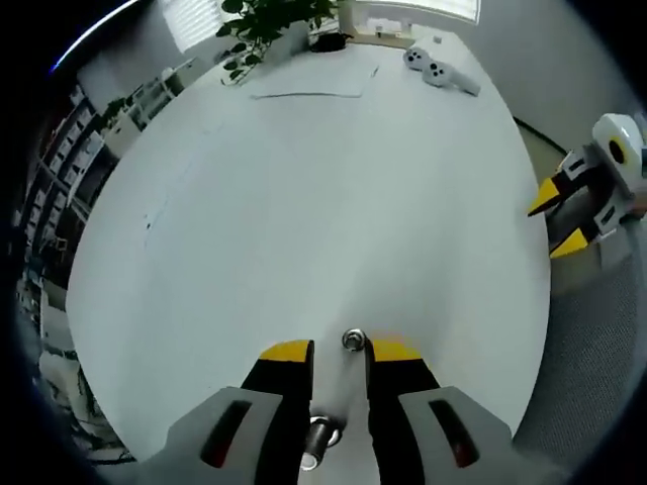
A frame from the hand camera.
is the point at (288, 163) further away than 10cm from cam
Yes.
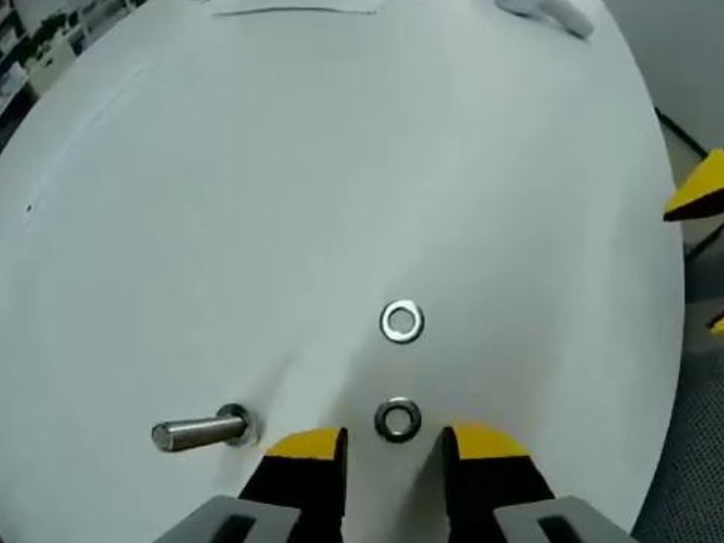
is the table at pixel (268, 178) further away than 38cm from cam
No.
